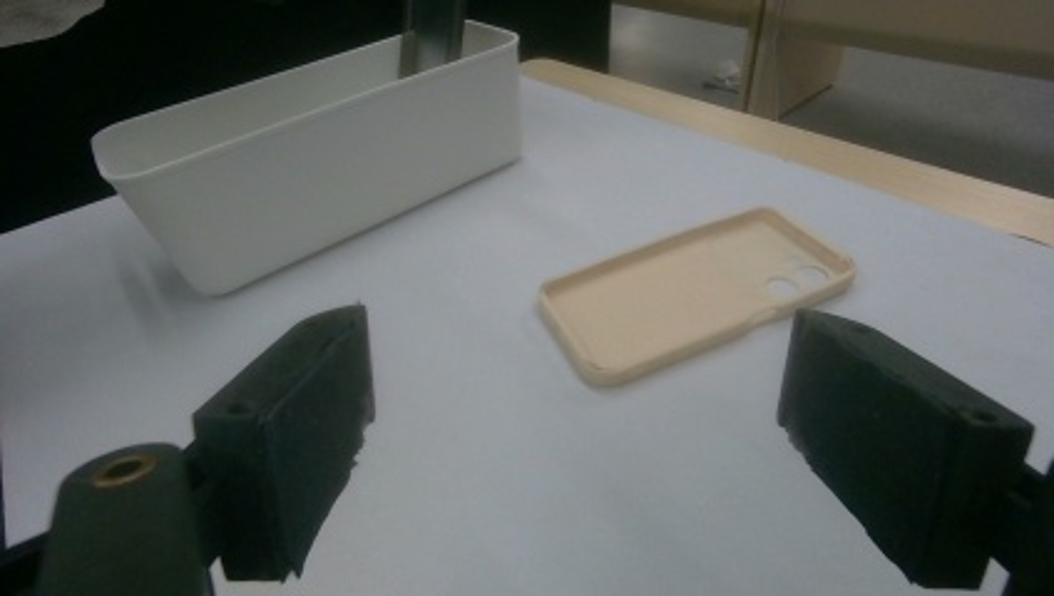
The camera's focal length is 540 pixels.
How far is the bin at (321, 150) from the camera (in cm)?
34.6
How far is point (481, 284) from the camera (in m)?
0.336
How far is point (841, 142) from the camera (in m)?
0.459
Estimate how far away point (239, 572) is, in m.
0.068
